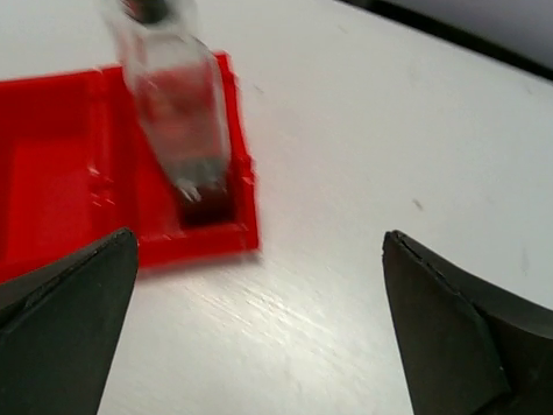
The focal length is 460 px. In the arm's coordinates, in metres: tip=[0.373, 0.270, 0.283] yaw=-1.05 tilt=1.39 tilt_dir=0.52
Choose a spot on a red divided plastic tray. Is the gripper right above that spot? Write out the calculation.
Red divided plastic tray: at (26, 170)
Spot straight below the gripper: (266, 361)
Error right in the image ~ -0.240 m
Error up in the image ~ 0.170 m
Image right, in the arm's axes = (cos(yaw), sin(yaw)) = (cos(-1.05), sin(-1.05)) = (0.498, -0.867)
Image up, in the arm's axes = (-sin(yaw), cos(yaw)) = (0.867, 0.498)
Move = error right * image right + error up * image up = -0.240 * (0.498, -0.867) + 0.170 * (0.867, 0.498) = (0.028, 0.293) m
Goal = tip + move = (0.373, 0.270) + (0.028, 0.293) = (0.401, 0.563) m
Length of the move = sqrt(0.028**2 + 0.293**2) = 0.294 m
Lined up (within 0.02 m)? 0.294 >= 0.02, so no
